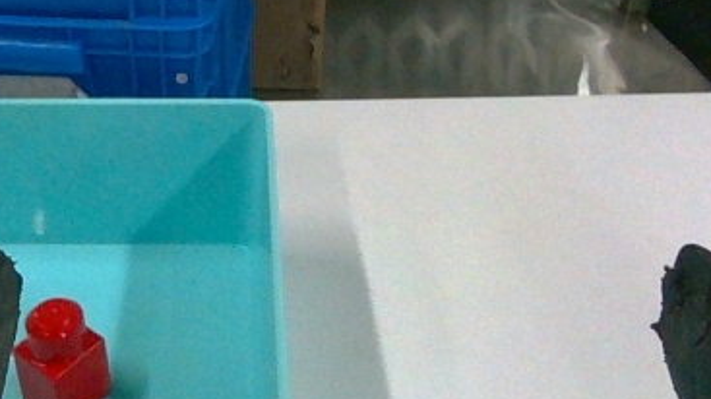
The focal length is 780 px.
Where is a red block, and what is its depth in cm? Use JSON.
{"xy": [61, 359], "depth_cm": 35.2}
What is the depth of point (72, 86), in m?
0.69
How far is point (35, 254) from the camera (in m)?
0.47
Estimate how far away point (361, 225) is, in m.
0.51
